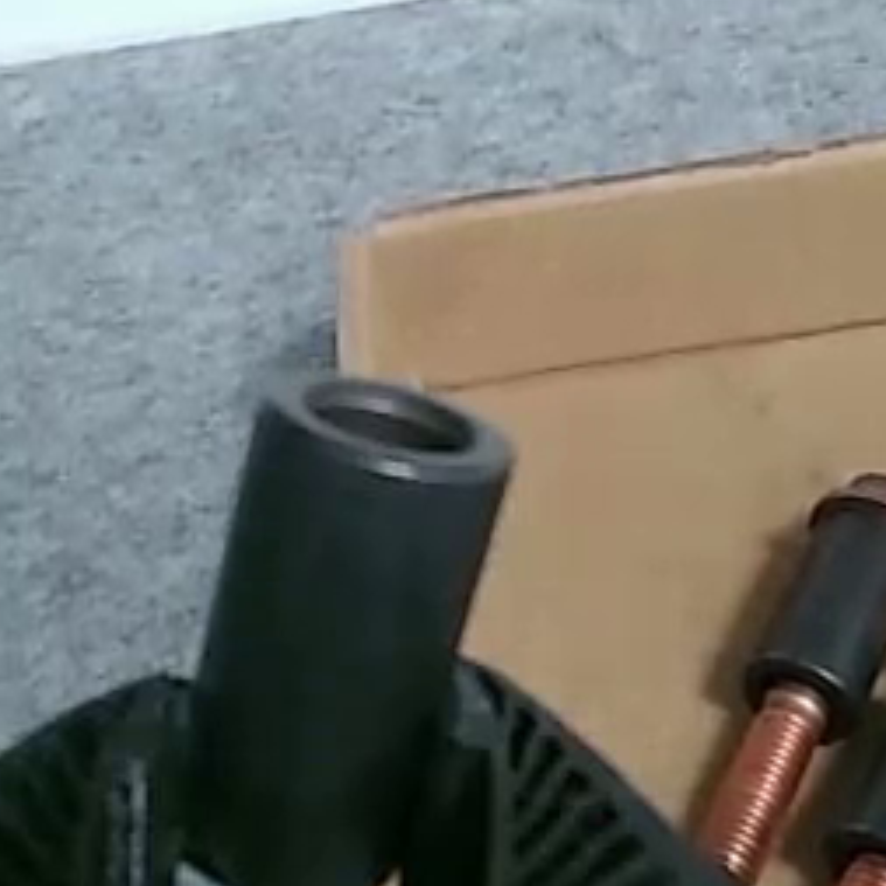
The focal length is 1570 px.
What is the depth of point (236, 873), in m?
0.122
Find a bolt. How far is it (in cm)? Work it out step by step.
Location: (870, 551)
Edges: (757, 654), (864, 705)
Span in pixels = sqrt((864 - 757)**2 + (705 - 654)**2) = 119 px
True span ~ 1.7 cm
Depth = focal length * true span / span in pixels = 1570 * 1.7 / 119 = 22.4 cm
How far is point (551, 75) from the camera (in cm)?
41.2
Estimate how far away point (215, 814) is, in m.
0.121
